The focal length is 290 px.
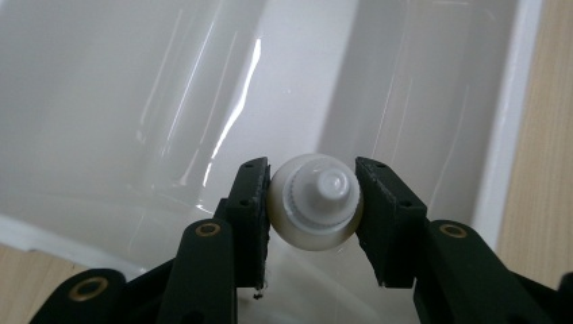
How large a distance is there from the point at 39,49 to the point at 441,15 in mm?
343

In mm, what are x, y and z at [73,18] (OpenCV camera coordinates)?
(-186, -126, 255)

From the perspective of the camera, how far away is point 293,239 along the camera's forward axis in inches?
3.42

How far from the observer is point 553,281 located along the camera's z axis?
19.4 cm

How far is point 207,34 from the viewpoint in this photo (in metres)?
0.241

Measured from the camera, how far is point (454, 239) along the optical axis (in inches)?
2.57

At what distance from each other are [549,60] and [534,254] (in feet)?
0.480

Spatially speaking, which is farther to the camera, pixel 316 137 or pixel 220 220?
pixel 316 137

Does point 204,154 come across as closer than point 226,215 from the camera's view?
No

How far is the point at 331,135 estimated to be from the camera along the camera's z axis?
0.729 feet

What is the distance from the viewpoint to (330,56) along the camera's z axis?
233 mm

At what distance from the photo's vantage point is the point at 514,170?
0.209 meters

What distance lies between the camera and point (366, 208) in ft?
0.295

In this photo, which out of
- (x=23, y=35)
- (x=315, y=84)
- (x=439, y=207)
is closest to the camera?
(x=439, y=207)

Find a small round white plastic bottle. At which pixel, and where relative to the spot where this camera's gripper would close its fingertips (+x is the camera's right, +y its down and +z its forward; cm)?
(315,201), offset (-0.3, 0.4, -3.3)

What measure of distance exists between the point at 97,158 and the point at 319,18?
21.1cm

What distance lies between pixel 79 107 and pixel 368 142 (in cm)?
23.5

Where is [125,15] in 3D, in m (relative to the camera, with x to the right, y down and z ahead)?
(-0.138, -0.126, 0.250)
